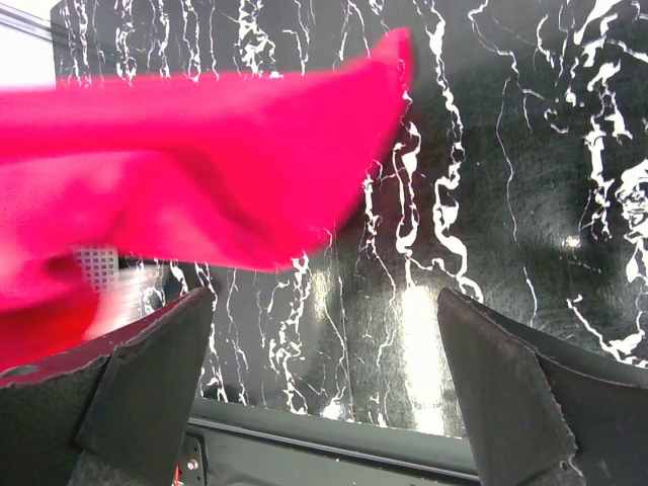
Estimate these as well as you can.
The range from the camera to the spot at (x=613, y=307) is 11.3 inches.
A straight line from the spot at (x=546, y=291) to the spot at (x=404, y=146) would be 6.9 inches long.
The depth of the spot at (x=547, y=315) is 12.2 inches.
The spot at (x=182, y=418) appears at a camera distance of 4.8 inches.
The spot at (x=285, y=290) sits 18.0 inches from the camera.
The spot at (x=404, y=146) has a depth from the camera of 14.6 inches.
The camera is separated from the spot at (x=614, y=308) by 11.3 inches.
